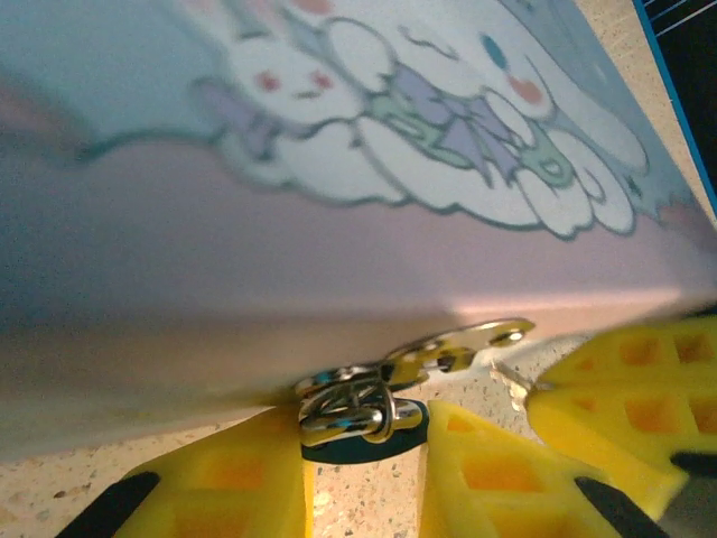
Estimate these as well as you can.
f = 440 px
[request] What is the depth value of the spot at 631,337, in centimeters? A rough figure will do. Tell me briefly.
[reply] 12 cm.
[request] What is the depth value of the spot at 319,474, in centimeters? A rough figure will do. Tell me briefly.
[reply] 14 cm.
[request] What is the depth value of the spot at 113,444, in centimeters? A rough figure will do. Tell me briefly.
[reply] 11 cm.
